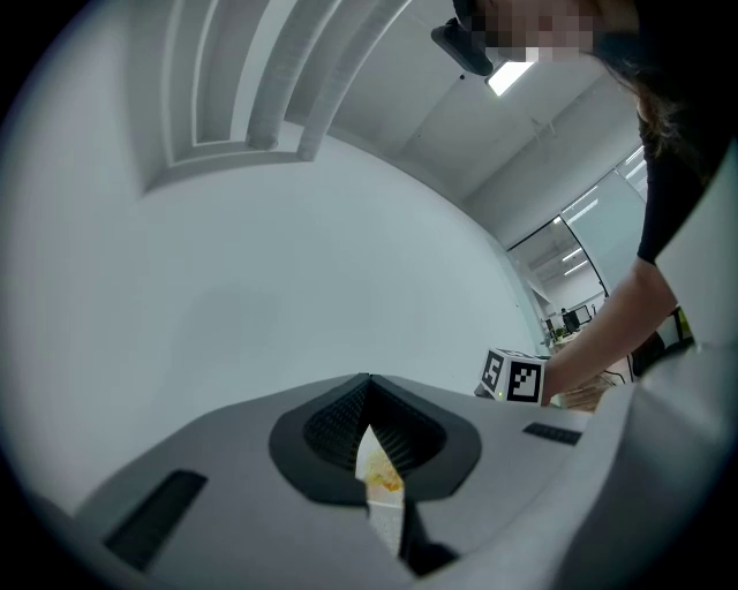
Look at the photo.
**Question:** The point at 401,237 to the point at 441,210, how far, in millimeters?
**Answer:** I get 828 mm.

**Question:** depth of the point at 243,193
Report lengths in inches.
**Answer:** Depth: 17.1 in.

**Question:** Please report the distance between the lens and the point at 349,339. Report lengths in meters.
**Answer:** It's roughly 0.408 m from the lens.

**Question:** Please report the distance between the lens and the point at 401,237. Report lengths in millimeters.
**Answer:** The point at 401,237 sits about 742 mm away.

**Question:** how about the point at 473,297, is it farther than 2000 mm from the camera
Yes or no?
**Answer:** no

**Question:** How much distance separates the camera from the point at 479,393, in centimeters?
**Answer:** It's 24.0 cm away.

